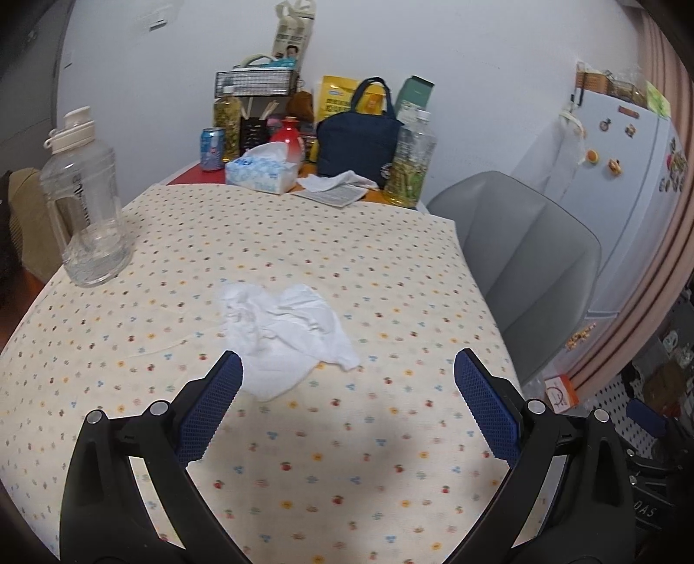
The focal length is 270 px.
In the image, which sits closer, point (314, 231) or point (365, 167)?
point (314, 231)

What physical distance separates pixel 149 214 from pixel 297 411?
17.47 inches

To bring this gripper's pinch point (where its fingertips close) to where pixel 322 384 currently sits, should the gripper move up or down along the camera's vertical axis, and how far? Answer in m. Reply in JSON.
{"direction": "down", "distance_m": 0.061}

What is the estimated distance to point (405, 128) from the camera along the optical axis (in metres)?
0.509

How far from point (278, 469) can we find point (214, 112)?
2.679 feet

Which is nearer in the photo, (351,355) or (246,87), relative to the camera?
(351,355)

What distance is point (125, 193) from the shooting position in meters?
0.897

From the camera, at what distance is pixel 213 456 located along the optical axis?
15.0 cm

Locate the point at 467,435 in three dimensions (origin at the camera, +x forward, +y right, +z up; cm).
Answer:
(19.9, 11.3, -14.8)

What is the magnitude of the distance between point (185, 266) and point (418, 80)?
87.0 centimetres

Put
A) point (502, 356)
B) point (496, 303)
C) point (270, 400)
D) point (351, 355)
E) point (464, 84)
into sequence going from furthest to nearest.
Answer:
point (464, 84) → point (496, 303) → point (502, 356) → point (351, 355) → point (270, 400)

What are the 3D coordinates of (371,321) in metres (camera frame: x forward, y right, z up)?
(0.297, 0.028, -0.050)

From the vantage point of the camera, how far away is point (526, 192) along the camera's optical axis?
0.534 m

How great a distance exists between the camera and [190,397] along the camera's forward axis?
7.1 cm

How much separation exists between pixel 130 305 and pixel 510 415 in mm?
348

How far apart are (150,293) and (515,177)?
1274mm

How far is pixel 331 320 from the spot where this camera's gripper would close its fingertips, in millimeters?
139

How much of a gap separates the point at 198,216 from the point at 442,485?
19.76 inches

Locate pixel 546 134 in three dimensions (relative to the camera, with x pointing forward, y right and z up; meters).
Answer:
(0.791, 0.875, 0.626)

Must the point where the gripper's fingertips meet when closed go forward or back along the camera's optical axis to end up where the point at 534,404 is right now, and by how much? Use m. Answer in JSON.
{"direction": "back", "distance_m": 0.069}

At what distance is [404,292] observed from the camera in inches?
13.75

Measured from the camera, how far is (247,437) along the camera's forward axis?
0.171 m

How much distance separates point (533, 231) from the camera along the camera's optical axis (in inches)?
20.14

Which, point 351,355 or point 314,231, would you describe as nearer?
point 351,355

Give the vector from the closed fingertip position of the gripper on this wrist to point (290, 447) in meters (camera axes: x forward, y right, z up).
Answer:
(0.043, -0.043, -0.097)

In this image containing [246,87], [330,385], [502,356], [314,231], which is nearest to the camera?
[330,385]

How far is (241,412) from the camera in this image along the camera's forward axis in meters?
0.186
